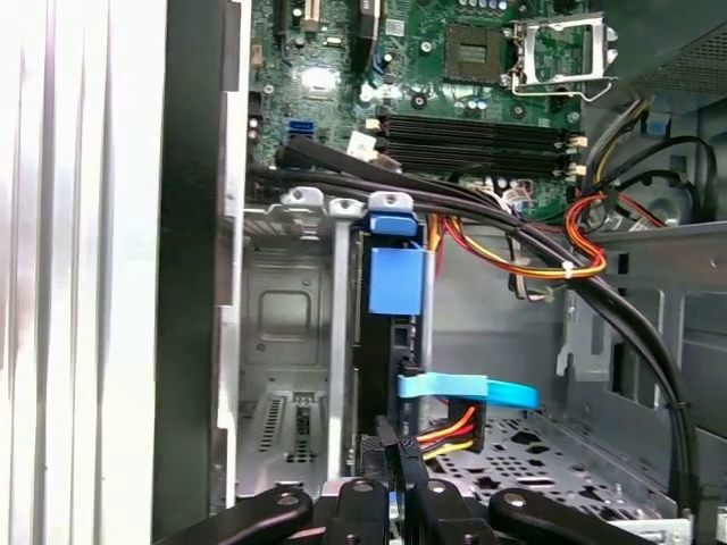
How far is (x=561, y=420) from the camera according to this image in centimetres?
34.5

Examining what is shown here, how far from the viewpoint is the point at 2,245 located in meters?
0.30

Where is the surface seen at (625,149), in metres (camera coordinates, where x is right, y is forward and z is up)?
(0.203, 0.345, 0.100)

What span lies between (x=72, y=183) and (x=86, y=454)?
0.19 metres

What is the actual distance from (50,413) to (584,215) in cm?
40.7

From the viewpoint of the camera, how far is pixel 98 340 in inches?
12.29

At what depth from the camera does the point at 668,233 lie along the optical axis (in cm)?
24.4

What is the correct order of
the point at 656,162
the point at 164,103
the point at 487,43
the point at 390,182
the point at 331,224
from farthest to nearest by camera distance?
the point at 656,162, the point at 487,43, the point at 390,182, the point at 331,224, the point at 164,103

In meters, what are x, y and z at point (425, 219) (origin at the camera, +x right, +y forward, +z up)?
(0.037, 0.270, 0.035)

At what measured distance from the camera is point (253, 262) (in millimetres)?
322

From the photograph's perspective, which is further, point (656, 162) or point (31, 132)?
point (656, 162)

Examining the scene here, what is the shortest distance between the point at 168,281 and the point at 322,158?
127 millimetres

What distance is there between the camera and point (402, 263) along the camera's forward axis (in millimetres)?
178

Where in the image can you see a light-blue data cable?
[466,390]

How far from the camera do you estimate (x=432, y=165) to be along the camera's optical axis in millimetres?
315

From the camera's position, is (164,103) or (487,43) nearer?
(164,103)

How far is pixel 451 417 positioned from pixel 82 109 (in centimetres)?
31.4

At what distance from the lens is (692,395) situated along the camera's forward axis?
0.778ft
